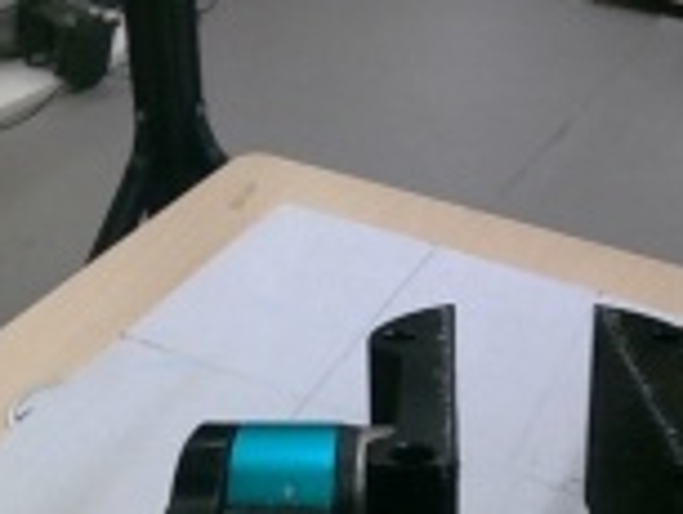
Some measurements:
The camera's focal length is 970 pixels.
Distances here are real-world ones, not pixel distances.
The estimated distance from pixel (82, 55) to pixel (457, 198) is 1.00 m.
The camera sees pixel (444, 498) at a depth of 0.08 m.
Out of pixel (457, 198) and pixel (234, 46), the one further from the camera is pixel (234, 46).
